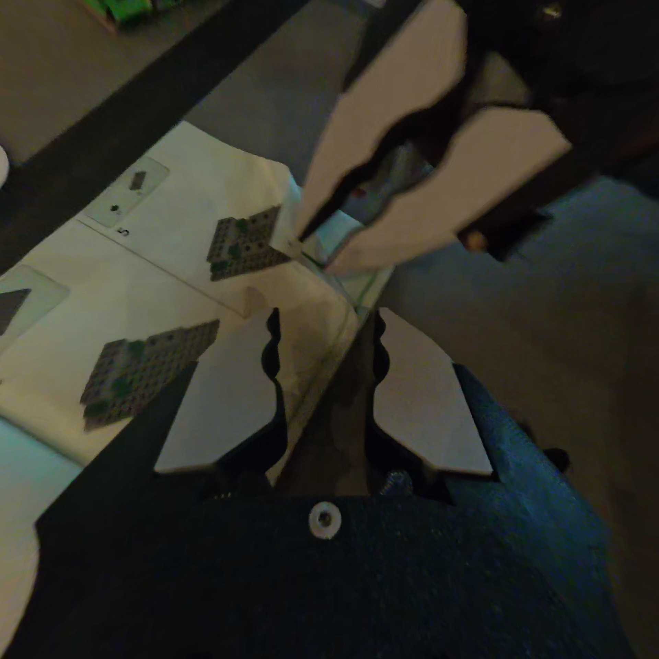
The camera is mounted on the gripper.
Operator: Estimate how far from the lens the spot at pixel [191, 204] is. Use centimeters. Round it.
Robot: 18 centimeters.
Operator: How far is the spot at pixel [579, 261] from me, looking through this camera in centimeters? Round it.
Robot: 22 centimeters.
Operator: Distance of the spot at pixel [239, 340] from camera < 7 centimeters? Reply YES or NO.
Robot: NO.
